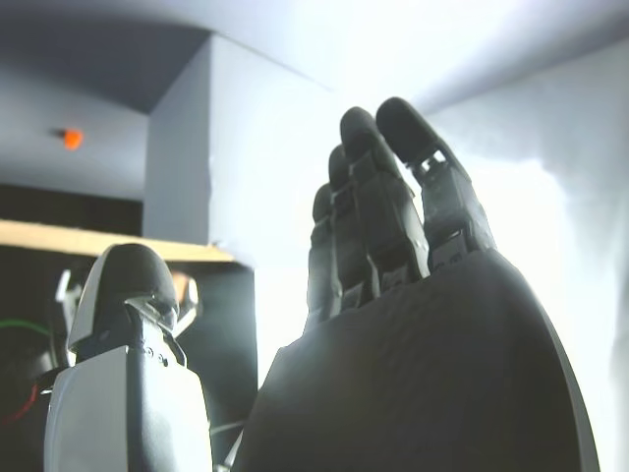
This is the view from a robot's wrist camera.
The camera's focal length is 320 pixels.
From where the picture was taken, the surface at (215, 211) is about 0.240 m away.
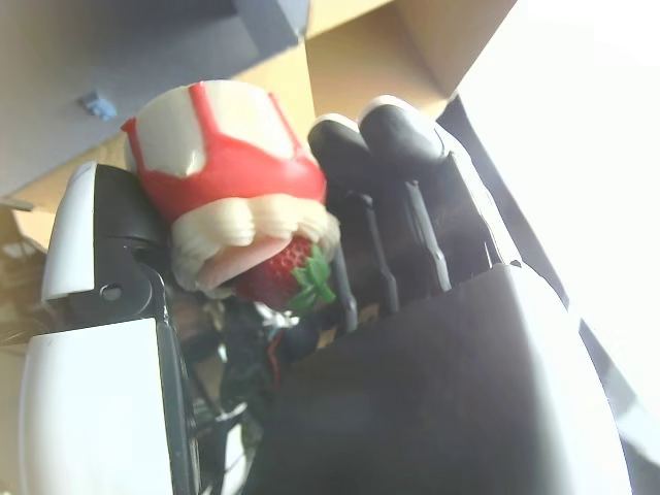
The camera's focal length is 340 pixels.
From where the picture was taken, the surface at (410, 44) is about 0.327 m away.
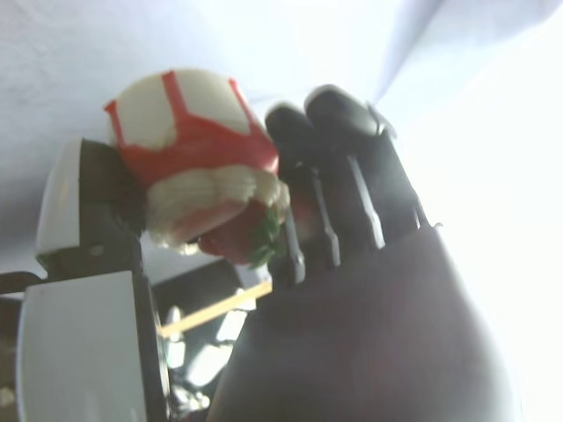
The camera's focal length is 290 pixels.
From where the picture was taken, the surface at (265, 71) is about 0.261 m away.
